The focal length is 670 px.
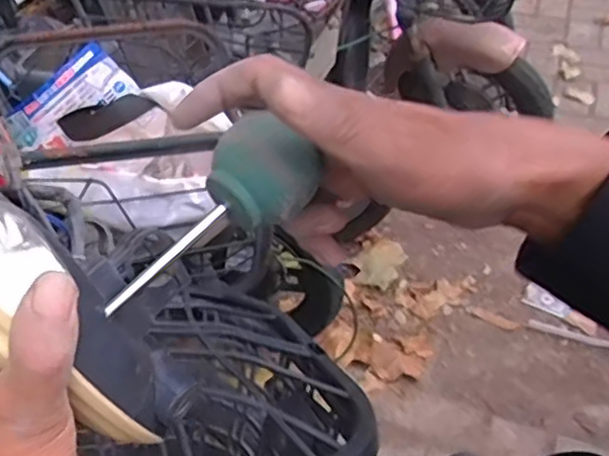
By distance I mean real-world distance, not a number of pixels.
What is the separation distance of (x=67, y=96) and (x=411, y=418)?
0.798 m

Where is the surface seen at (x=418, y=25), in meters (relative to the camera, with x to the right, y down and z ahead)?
(0.237, -0.428, 1.449)

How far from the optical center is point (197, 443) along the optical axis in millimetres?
634

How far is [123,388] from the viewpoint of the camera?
0.265m

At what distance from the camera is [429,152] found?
0.268 metres

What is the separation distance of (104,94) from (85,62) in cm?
4.1

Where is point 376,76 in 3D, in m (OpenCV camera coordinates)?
(0.207, -0.441, 1.986)

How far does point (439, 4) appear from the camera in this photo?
1434 millimetres

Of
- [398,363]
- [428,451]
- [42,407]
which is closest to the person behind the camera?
[42,407]

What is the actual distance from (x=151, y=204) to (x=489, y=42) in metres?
1.072

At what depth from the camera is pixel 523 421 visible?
1203 mm

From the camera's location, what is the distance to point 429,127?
27.3cm

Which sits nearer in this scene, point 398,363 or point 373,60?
point 398,363

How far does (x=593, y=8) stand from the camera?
249.1cm

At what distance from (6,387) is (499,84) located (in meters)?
1.444

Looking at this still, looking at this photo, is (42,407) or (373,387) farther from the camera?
(373,387)

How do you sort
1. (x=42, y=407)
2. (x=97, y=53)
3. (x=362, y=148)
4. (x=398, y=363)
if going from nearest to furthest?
1. (x=42, y=407)
2. (x=362, y=148)
3. (x=97, y=53)
4. (x=398, y=363)

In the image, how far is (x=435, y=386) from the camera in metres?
1.246

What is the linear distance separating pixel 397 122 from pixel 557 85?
2.013 metres

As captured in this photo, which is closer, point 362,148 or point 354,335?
point 362,148

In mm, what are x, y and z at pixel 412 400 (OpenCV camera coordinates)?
(189, 306, 1211)

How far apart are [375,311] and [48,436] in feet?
3.809

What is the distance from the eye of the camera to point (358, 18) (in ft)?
4.876
